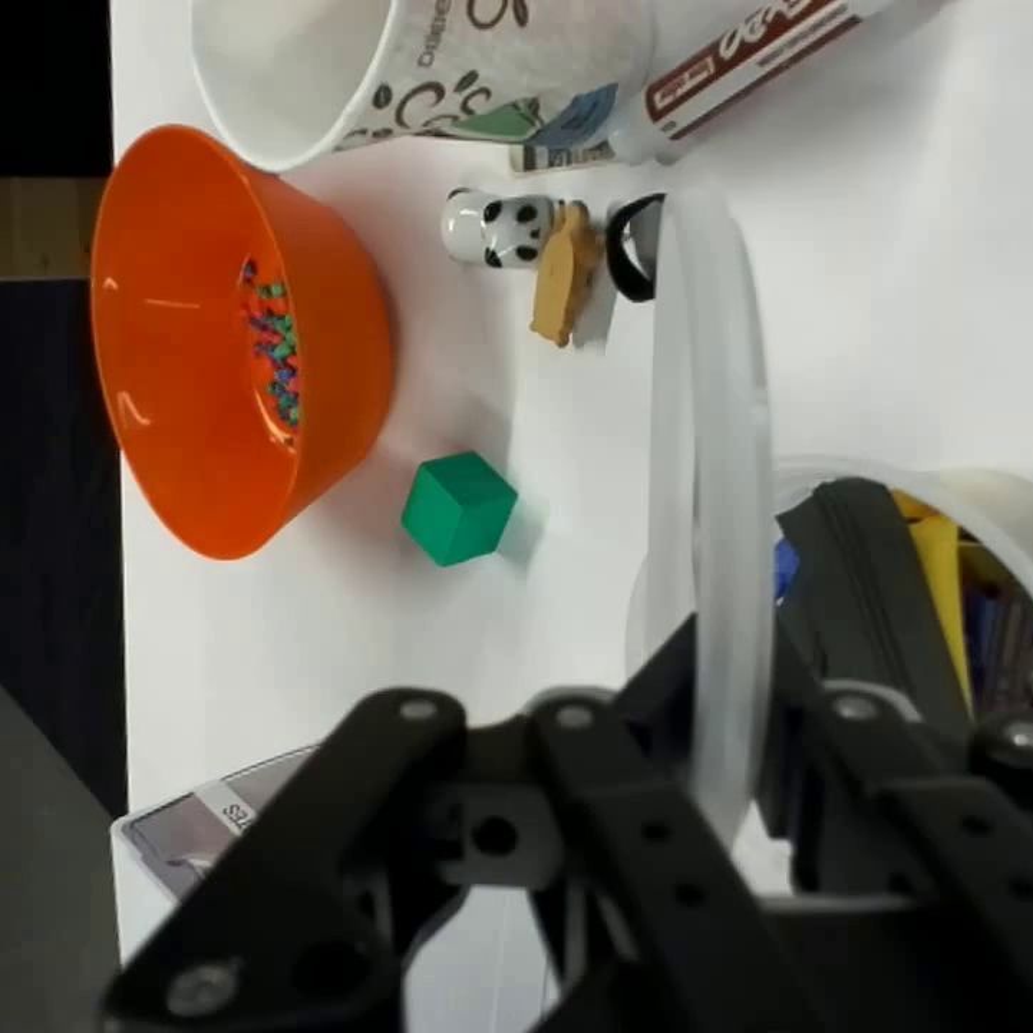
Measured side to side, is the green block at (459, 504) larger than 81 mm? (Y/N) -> N
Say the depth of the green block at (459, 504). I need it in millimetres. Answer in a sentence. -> I'd estimate 388 mm.
